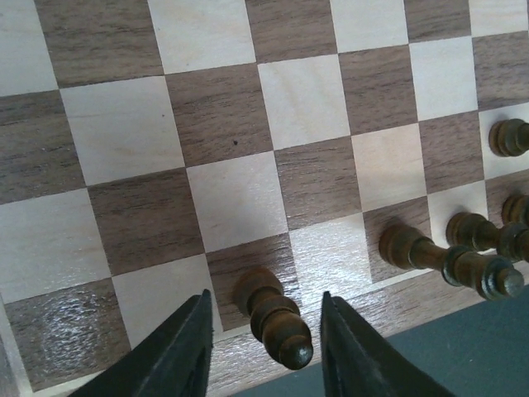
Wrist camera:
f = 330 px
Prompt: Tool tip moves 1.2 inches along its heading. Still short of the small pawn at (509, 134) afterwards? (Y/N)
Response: Y.

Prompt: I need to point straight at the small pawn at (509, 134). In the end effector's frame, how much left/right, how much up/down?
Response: Right by 10.0 centimeters; up by 3.9 centimeters.

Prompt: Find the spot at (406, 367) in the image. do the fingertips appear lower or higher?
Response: Higher.

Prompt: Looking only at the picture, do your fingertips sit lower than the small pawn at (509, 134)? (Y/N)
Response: Y.

